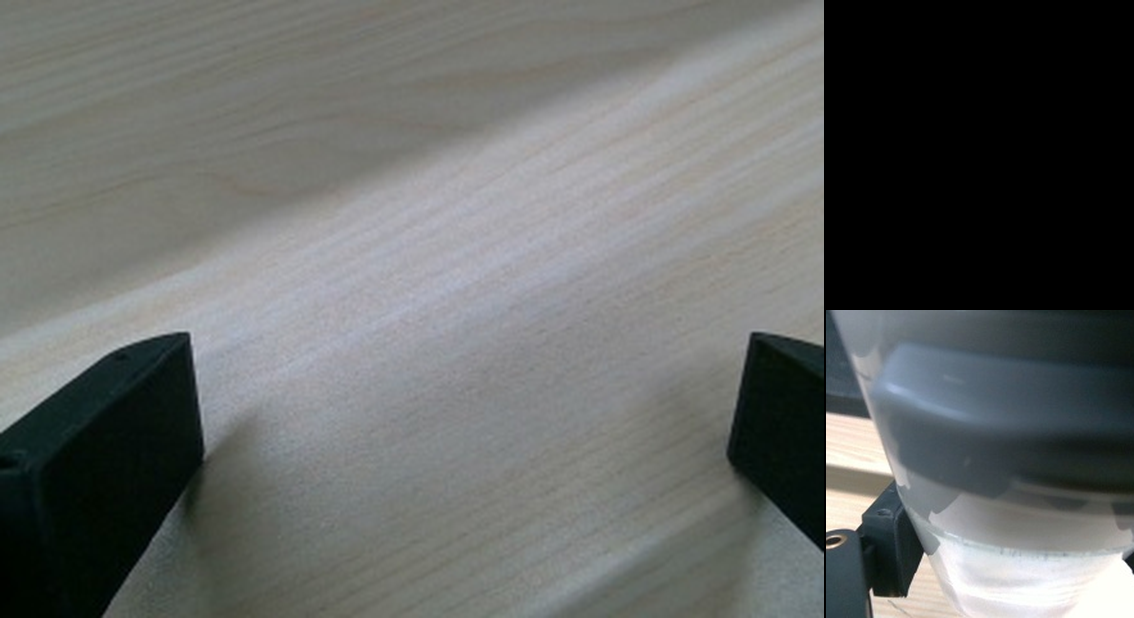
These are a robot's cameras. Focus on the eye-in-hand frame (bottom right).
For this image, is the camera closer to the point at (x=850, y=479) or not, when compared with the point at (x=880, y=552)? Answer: no
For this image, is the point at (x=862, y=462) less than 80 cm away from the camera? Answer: yes
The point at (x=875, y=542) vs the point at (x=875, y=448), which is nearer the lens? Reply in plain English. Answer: The nearer one is the point at (x=875, y=542).
